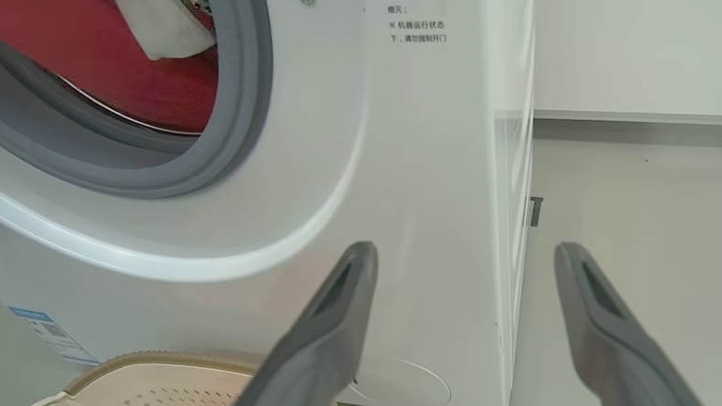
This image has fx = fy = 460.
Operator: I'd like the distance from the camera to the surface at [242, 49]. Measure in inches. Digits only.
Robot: 10.6
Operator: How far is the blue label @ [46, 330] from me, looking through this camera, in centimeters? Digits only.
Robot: 59.7
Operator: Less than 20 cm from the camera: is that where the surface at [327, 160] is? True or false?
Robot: false
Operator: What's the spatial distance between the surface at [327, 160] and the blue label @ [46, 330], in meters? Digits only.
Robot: 0.487
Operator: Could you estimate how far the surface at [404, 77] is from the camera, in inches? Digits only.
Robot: 9.1
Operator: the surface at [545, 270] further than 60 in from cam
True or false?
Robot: false
